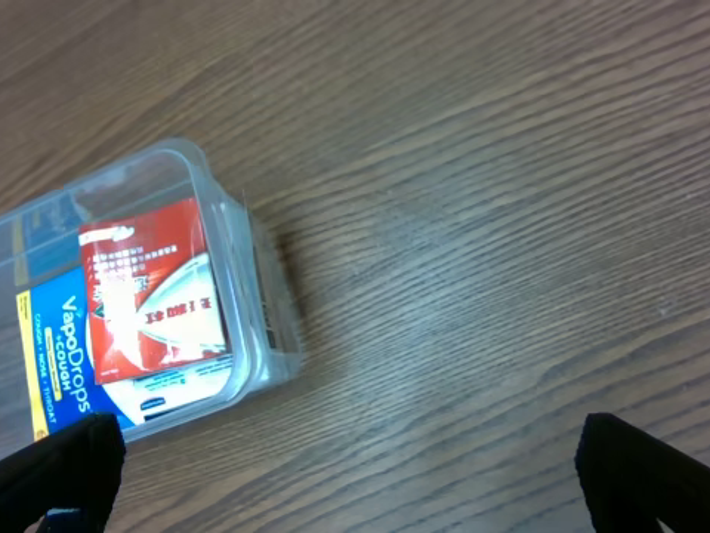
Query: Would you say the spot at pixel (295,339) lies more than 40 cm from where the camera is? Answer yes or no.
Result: No
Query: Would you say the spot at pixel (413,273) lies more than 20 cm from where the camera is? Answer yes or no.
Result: Yes
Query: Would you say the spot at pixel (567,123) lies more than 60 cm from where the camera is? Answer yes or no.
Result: No
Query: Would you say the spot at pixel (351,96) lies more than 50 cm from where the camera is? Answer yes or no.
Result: No
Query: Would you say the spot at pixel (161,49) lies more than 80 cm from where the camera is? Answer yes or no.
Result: No
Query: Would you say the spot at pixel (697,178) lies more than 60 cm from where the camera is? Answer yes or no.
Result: No
